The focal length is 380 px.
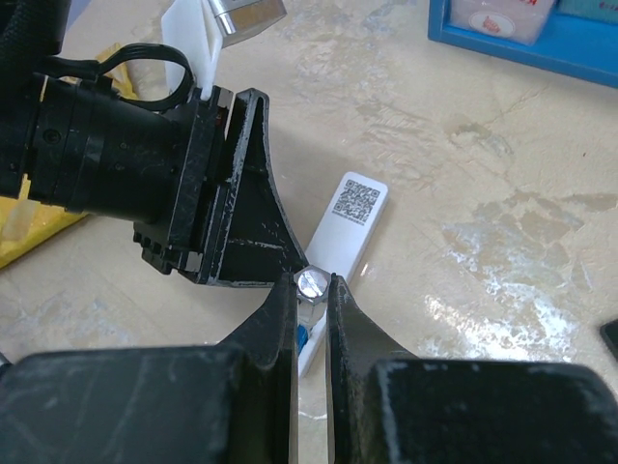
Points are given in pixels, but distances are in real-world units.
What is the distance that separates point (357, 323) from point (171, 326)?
0.239 metres

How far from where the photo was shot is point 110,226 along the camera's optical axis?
339 mm

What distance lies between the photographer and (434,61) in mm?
317

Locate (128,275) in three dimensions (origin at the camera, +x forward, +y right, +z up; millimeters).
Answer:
(319, -159, -32)

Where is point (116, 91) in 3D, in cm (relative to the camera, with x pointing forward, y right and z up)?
(17.5, -9.3, 6.8)

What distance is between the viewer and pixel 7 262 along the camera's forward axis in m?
0.343

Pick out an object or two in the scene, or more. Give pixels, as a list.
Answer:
- blue battery (303,338)

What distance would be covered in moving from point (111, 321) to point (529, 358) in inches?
12.26

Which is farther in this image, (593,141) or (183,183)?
(593,141)

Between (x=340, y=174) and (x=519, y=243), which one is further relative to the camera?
(x=340, y=174)

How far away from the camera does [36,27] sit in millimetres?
129

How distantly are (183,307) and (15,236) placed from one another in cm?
17.9

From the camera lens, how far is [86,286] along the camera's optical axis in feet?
1.069

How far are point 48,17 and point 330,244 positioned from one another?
188 millimetres

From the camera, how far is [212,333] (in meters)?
0.287

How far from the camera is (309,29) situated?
0.358m

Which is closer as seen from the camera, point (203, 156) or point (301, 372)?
point (203, 156)

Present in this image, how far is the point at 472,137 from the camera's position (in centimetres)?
28.9
